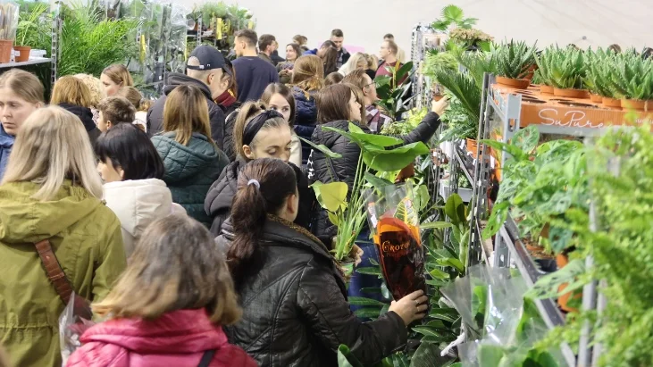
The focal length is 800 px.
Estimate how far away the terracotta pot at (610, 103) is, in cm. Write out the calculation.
Edges: (601, 101), (621, 103)
Actual span ~ 5.3 cm
Span in the image = sqrt((621 - 601)**2 + (103 - 101)**2) = 20 px
Distance from the camera = focal length * actual span / span in the image = 800 * 5.3 / 20 = 212.0 cm
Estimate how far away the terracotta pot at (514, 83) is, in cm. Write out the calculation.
Edges: (495, 81), (529, 84)
Actual span ~ 11.3 cm
Span in the image = sqrt((529 - 495)**2 + (84 - 81)**2) = 34 px
Distance from the camera = focal length * actual span / span in the image = 800 * 11.3 / 34 = 265.9 cm
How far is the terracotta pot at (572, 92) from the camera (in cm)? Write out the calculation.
Edges: (553, 91), (587, 94)
Actual span ~ 10.3 cm
Span in the image = sqrt((587 - 553)**2 + (94 - 91)**2) = 34 px
Distance from the camera = focal length * actual span / span in the image = 800 * 10.3 / 34 = 242.4 cm
